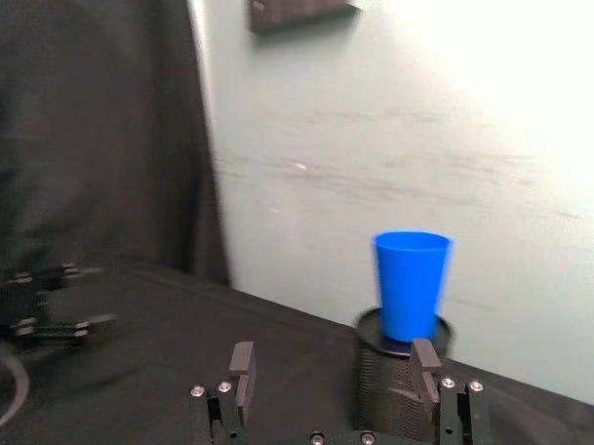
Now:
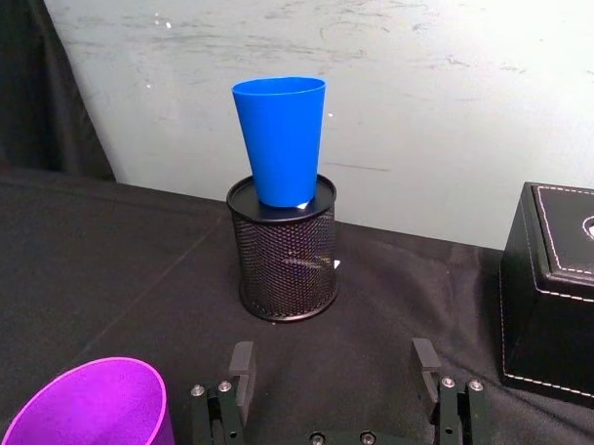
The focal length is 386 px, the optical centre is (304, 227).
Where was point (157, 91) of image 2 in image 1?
[282, 215]
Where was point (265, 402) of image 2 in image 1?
out of view
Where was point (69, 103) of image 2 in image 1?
[210, 219]
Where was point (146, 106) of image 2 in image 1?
[270, 226]
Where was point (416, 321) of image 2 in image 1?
out of view
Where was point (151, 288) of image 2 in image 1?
[271, 395]
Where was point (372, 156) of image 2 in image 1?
[477, 293]
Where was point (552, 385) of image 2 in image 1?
out of view
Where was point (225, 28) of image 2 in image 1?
[348, 171]
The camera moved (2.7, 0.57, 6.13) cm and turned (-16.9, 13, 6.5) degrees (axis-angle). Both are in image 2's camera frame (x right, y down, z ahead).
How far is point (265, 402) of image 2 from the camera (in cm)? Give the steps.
In image 1: out of view, so can't triangulate
Depth ≈ 25.2 cm
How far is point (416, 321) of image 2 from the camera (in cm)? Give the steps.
In image 1: out of view, so can't triangulate
Depth ≈ 30.7 cm
